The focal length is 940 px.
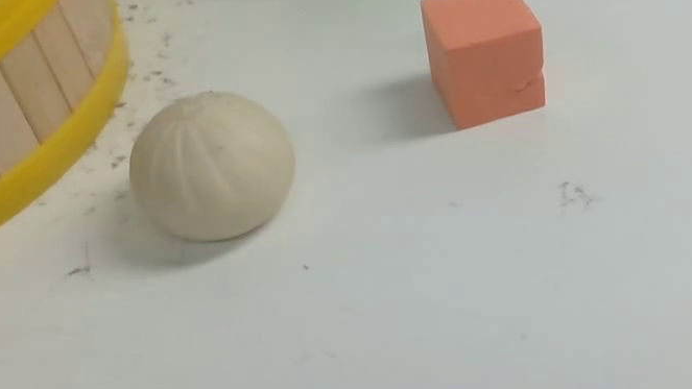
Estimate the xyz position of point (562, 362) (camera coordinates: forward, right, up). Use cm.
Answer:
(25.1, 5.8, -4.6)

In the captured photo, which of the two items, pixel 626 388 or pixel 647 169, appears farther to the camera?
pixel 647 169

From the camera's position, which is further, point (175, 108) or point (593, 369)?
point (175, 108)

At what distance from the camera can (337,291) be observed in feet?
0.94

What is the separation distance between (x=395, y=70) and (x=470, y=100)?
1.92 inches

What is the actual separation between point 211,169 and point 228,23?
0.13 m

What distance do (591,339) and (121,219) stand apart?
161 millimetres

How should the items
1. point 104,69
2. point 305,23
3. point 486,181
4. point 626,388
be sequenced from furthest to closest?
point 305,23, point 104,69, point 486,181, point 626,388

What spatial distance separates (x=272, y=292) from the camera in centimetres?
29.0

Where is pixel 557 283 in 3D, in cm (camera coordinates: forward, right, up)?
(27.1, 6.1, -2.6)

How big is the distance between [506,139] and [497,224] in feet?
0.13

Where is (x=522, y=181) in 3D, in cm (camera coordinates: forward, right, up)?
(30.4, 5.7, 0.4)

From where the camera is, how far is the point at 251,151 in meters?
0.29

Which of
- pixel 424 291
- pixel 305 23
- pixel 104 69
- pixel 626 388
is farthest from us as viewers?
pixel 305 23

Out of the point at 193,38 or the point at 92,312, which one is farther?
the point at 193,38

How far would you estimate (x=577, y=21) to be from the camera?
1.192ft

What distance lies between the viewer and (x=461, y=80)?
315 millimetres

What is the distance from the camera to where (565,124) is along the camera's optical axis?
1.053 ft

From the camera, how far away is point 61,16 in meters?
0.34

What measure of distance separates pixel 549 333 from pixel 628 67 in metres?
0.12

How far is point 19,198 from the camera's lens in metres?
0.34

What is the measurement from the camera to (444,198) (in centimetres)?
30.6

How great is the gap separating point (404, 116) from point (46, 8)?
0.401 ft
